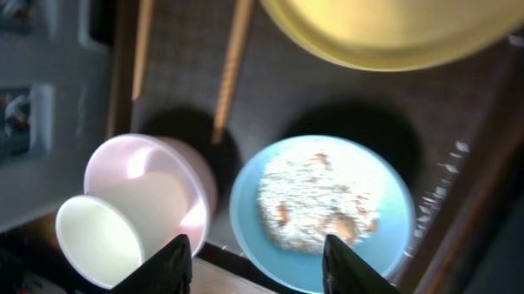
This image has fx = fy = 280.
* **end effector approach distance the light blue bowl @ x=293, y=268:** 9.8 centimeters
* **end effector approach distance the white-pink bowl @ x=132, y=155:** 16.6 centimeters
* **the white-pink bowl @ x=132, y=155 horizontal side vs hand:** Left
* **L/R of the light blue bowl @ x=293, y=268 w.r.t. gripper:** Right
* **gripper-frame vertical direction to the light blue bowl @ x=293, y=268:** Down
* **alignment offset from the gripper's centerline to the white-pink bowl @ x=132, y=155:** Left 11.3 centimeters / down 3.8 centimeters
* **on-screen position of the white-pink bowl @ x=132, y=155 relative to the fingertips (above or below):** Above
